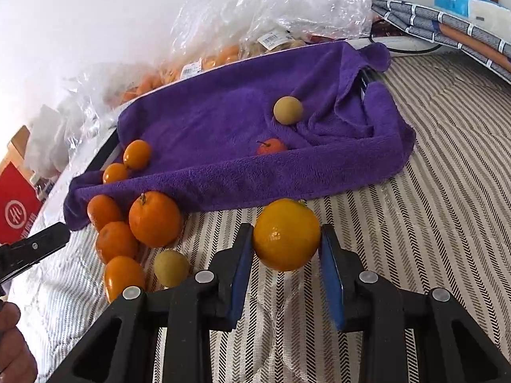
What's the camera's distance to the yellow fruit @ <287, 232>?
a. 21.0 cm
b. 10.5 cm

b

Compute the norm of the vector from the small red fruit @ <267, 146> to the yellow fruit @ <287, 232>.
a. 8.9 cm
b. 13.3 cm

a

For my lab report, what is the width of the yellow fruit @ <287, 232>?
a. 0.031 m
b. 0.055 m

a

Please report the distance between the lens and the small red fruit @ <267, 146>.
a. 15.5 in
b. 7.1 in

b

